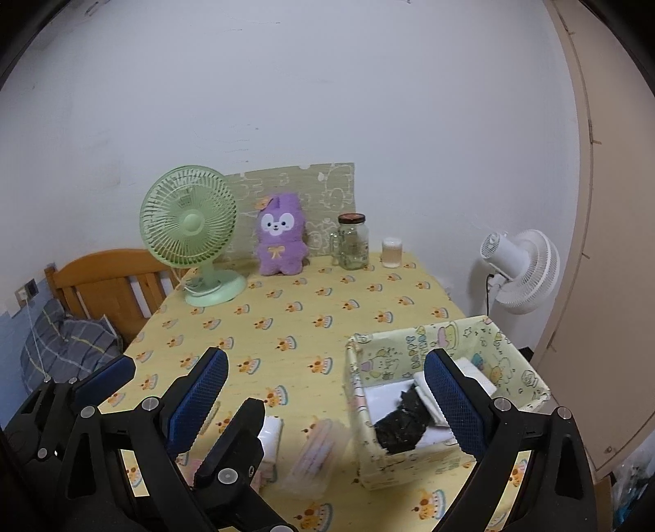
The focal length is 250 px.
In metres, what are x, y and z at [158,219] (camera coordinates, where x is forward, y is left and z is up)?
(0.400, 0.323, 0.118)

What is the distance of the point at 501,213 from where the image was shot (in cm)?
72.6

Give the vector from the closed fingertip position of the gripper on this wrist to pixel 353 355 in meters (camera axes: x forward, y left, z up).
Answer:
(0.124, -0.028, -0.041)

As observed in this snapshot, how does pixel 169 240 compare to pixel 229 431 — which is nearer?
pixel 229 431

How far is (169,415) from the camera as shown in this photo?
62 millimetres

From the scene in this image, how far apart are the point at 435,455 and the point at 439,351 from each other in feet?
0.365

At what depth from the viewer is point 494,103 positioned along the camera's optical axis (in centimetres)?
54.8

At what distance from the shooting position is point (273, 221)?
0.640 meters

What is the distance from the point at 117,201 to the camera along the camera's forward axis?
2.055 feet

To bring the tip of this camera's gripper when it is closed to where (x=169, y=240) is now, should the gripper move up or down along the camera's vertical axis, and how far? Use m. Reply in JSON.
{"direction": "up", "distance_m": 0.117}

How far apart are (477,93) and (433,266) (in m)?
0.636

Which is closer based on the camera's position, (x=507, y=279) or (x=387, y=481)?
(x=387, y=481)

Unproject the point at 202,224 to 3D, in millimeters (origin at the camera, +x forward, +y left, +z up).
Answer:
(442, 241, 109)

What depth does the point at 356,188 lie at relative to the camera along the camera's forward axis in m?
0.687

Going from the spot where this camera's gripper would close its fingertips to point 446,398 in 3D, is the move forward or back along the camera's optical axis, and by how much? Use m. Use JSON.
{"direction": "back", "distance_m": 0.044}

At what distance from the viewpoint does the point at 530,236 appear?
614 mm

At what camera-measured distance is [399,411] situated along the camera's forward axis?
0.792 ft

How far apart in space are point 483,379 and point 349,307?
0.313 metres

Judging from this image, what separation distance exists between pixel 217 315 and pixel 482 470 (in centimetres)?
54.9

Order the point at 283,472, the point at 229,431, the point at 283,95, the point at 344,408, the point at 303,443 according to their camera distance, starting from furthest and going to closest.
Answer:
the point at 283,95, the point at 344,408, the point at 303,443, the point at 283,472, the point at 229,431

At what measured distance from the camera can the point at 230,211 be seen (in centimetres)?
48.8

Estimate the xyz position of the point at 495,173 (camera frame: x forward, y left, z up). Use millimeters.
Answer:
(662, -581, 367)

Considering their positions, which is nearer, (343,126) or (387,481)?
(387,481)

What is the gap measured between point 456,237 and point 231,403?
2.621 ft

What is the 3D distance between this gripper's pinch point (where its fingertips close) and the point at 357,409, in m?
0.103

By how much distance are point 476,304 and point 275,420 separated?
92.0 centimetres

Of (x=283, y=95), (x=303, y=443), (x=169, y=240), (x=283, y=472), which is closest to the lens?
(x=283, y=472)
